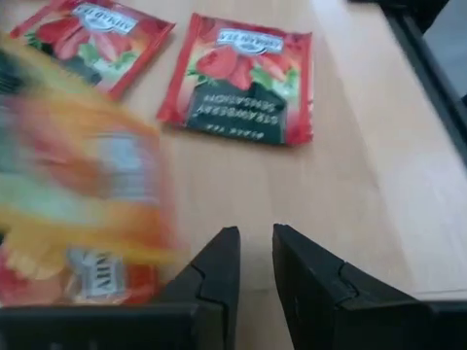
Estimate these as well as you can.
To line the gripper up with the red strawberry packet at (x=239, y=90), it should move 3 millimeters to the left and 44 millimeters up.
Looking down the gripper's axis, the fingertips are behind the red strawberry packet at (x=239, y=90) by 50 millimeters.
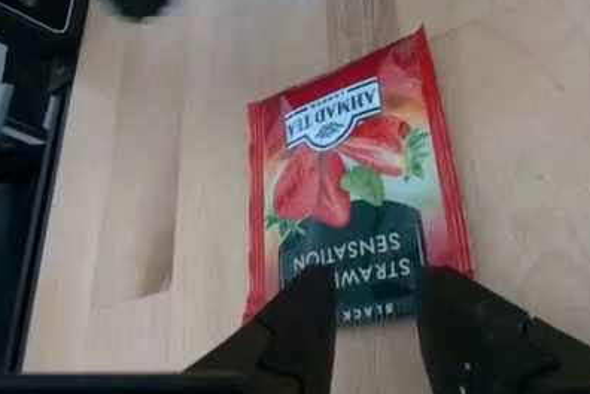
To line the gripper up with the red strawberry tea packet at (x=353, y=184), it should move 5 millimeters to the left and 13 millimeters up.
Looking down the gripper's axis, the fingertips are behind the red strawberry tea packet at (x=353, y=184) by 24 millimeters.
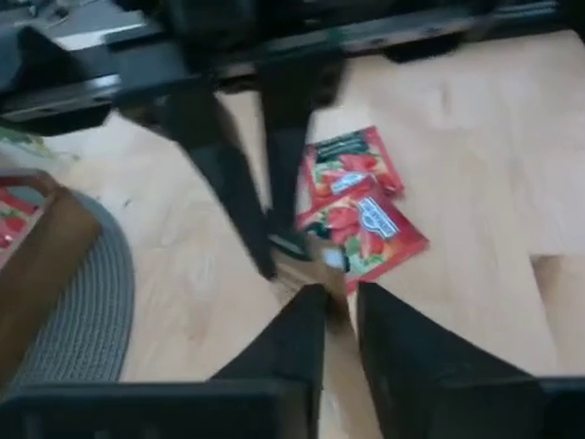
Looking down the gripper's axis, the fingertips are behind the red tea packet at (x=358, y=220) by 156 millimeters.
